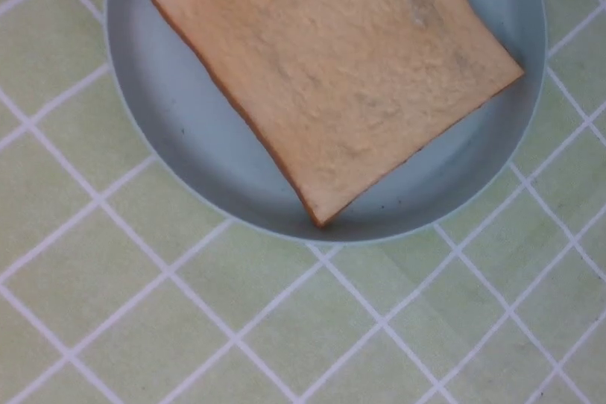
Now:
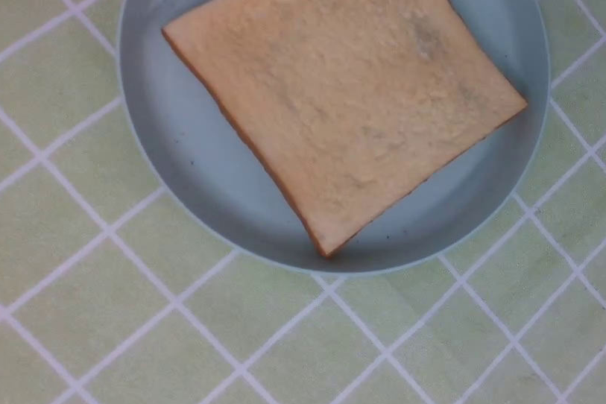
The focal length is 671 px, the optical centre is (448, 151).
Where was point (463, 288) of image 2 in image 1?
[458, 258]
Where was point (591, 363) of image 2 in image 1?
[587, 332]
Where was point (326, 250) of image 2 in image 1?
[320, 220]
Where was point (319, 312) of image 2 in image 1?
[314, 281]
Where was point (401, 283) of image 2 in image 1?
[396, 253]
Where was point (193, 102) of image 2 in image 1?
[183, 69]
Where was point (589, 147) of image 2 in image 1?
[586, 117]
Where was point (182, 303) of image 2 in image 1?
[175, 272]
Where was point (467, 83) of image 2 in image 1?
[463, 50]
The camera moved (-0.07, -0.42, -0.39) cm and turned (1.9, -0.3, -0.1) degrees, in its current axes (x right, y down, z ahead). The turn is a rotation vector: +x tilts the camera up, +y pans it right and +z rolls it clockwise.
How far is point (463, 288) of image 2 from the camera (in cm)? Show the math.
Same point in image 1: (458, 258)
Lens distortion: small
Corrected for the turn = (458, 258) rotated by (-1.9, 0.3, 0.1) degrees = (461, 281)
Parallax in y = 281 - 288 = -7 px, too small to triangulate
Estimated depth ~ 32.2 cm
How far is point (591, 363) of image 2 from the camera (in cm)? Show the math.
Same point in image 1: (587, 332)
Lens distortion: small
Corrected for the turn = (587, 332) rotated by (-1.9, 0.3, 0.1) degrees = (592, 357)
Parallax in y = 357 - 363 = -6 px, too small to triangulate
Estimated depth ~ 33.9 cm
